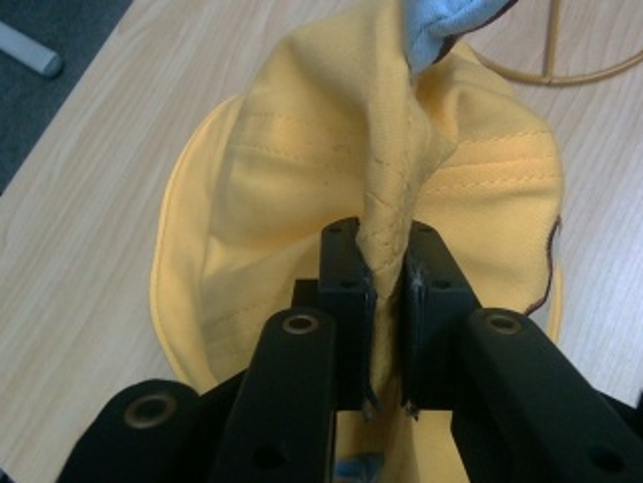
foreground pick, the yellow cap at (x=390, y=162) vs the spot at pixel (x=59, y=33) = The yellow cap at (x=390, y=162)
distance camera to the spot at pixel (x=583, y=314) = 244 millimeters
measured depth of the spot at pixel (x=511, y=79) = 285 millimeters
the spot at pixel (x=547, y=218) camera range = 126 millimeters
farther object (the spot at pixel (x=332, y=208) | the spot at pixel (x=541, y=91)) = The spot at pixel (x=541, y=91)
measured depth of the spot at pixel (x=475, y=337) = 70 millimeters
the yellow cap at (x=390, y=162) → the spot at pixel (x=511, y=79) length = 245 millimeters
